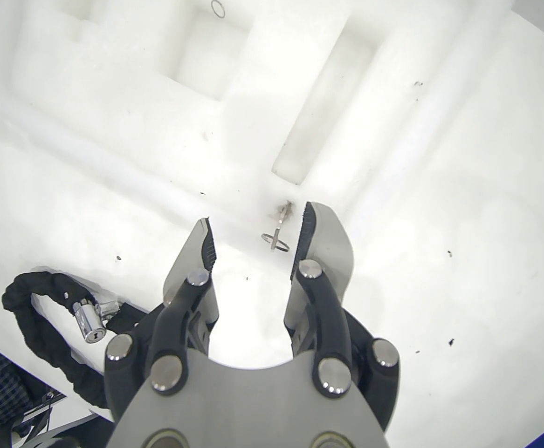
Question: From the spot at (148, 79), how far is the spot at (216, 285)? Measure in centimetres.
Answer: ~17.6 cm

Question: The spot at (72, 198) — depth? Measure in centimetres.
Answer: Close to 19.9 cm.

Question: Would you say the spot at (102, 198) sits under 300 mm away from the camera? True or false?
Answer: True

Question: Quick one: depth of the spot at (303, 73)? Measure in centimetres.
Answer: Maybe 13.1 cm.

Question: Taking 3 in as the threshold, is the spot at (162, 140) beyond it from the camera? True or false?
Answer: True

